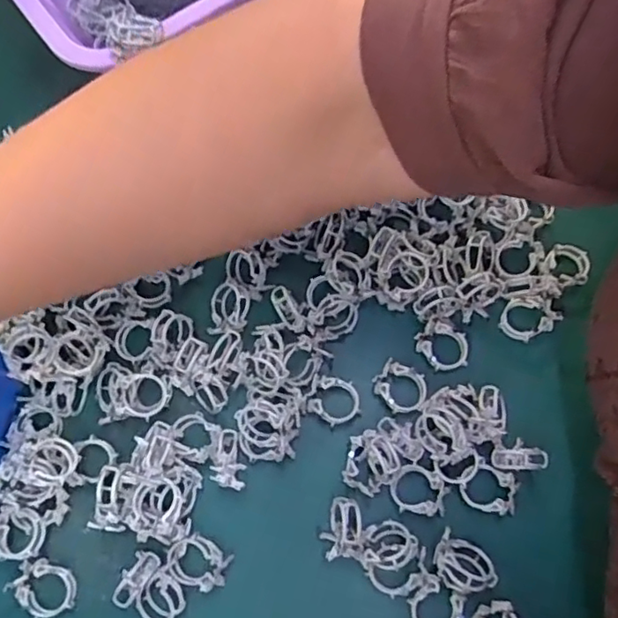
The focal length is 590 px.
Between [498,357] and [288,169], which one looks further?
[498,357]

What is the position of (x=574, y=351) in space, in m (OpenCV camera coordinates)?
(0.157, 0.025, 0.344)

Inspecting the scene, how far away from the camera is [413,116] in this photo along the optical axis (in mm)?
204

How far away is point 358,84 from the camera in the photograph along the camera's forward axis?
209 millimetres

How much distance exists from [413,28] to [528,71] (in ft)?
0.15

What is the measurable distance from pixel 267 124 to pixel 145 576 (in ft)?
0.75

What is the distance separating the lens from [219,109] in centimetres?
21.7

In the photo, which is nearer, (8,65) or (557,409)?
(557,409)

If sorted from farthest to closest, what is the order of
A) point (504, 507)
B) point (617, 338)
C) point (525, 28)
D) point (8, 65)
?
point (8, 65)
point (504, 507)
point (617, 338)
point (525, 28)

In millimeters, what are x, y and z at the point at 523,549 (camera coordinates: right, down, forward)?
(118, 133, 317)

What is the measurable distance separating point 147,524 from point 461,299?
0.21 m

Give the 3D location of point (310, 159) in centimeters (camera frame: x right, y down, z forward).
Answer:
(0.1, -5.7, 22.8)

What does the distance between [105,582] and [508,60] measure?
31.2 centimetres

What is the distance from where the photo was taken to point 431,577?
29.9 centimetres

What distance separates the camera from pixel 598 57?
18.0 cm

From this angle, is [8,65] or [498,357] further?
[8,65]

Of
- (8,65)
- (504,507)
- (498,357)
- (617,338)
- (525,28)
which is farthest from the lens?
(8,65)

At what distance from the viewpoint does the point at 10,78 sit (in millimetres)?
449

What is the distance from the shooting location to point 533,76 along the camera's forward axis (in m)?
0.17

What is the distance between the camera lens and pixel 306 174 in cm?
23.4

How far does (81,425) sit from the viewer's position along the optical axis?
0.34 m

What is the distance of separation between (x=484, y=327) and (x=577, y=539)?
0.13 m

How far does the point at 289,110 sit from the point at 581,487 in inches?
10.15
